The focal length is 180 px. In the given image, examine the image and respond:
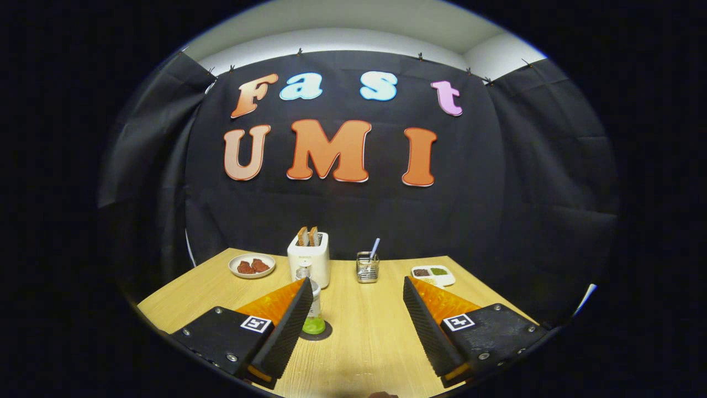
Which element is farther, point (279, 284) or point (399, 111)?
point (399, 111)

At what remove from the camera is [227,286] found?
0.44 metres

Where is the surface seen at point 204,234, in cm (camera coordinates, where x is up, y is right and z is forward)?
(-21.0, -99.9, 84.0)

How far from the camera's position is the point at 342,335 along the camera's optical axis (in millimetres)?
308

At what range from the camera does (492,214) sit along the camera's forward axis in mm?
784

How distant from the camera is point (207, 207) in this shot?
815 millimetres

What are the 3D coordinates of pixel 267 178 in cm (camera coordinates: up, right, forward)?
(15.2, -43.0, 77.5)

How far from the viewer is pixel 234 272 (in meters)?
0.52

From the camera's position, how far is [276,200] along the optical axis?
30.98 inches

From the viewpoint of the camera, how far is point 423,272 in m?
0.64

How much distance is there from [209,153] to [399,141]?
3.557ft

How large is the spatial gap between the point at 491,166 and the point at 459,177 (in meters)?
0.24

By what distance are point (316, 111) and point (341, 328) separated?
95.1cm

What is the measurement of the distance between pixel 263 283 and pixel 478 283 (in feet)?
2.54

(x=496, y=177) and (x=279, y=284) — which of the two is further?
(x=496, y=177)

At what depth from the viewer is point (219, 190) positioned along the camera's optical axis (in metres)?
0.80

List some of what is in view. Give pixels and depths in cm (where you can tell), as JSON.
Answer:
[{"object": "dark round coaster", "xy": [327, 333], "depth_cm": 30.9}, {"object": "wooden table", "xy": [364, 331], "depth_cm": 32.9}, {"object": "metal cup", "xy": [367, 268], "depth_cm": 62.4}, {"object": "small white sauce dish", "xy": [433, 275], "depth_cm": 61.5}, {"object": "white toaster", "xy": [309, 257], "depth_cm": 52.0}, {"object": "small clear bottle", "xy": [314, 309]}]
